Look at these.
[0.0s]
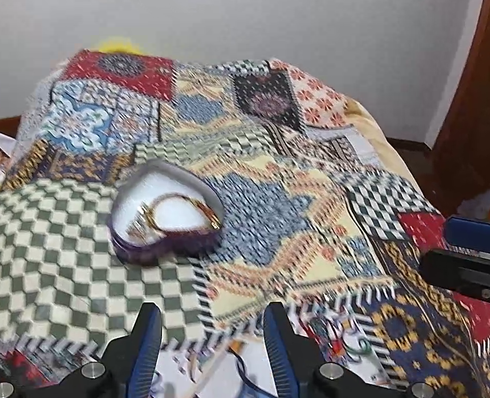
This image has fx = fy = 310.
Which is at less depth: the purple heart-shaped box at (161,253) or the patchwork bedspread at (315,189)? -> the purple heart-shaped box
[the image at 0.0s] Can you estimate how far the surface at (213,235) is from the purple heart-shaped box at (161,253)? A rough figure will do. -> 0.05m
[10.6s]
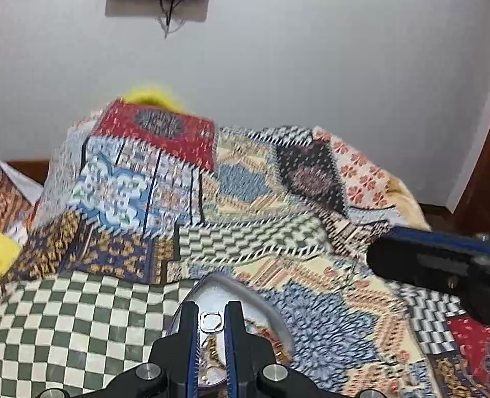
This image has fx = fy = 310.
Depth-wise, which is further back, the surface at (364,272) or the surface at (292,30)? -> the surface at (292,30)
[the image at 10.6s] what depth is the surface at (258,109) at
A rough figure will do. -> 1.41m
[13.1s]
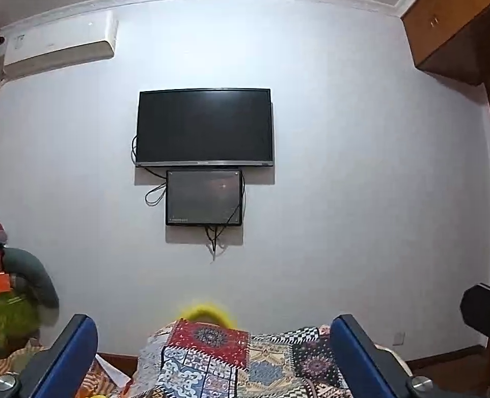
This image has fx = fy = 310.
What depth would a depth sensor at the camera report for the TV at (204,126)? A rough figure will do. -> 1.62m
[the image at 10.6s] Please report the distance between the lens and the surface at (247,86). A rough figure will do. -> 1.34m
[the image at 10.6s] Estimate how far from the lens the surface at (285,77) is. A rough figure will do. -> 1.35m
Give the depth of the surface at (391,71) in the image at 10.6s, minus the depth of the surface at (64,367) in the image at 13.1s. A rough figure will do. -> 1.32m
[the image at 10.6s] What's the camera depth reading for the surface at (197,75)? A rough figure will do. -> 1.27m
